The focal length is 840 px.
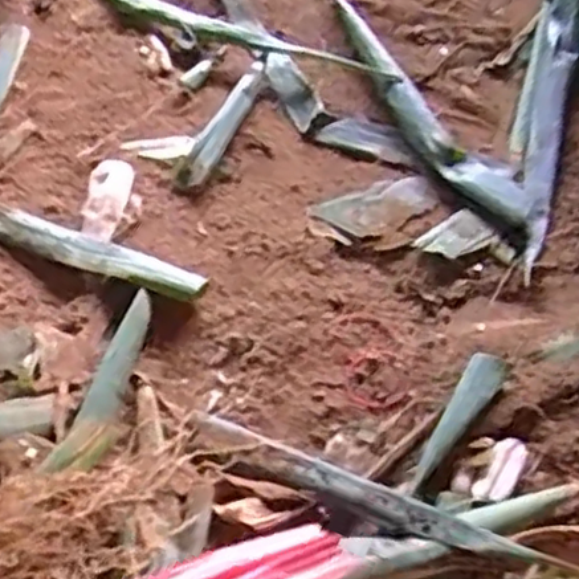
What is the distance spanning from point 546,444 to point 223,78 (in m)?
0.333

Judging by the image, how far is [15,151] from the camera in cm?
56.5

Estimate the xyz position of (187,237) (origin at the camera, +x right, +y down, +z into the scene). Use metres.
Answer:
(-0.065, -0.033, 0.536)

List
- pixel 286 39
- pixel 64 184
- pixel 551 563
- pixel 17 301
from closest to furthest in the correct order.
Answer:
1. pixel 551 563
2. pixel 17 301
3. pixel 64 184
4. pixel 286 39

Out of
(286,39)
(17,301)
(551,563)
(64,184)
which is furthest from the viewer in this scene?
(286,39)

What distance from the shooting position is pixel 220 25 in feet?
2.067

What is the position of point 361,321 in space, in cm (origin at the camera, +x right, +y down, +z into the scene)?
(4.3, 1.9, 51.6)

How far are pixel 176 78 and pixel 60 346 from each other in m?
0.229

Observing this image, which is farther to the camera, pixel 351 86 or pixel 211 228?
pixel 351 86

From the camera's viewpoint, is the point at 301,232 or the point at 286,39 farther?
the point at 286,39

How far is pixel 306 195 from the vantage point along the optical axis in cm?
56.7

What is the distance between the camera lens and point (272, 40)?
0.622m

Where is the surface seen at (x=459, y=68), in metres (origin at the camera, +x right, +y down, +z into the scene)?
(0.125, -0.164, 0.628)

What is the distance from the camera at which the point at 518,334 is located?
50.9 centimetres

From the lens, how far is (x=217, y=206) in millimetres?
550

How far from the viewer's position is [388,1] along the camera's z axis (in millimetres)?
665

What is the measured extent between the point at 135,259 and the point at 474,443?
0.739ft

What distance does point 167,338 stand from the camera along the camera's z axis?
0.496 m

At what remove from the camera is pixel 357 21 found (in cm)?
64.5

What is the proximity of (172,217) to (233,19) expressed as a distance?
0.192m

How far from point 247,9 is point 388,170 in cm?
18.3

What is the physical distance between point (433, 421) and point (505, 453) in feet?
0.137

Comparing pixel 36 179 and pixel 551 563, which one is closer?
pixel 551 563
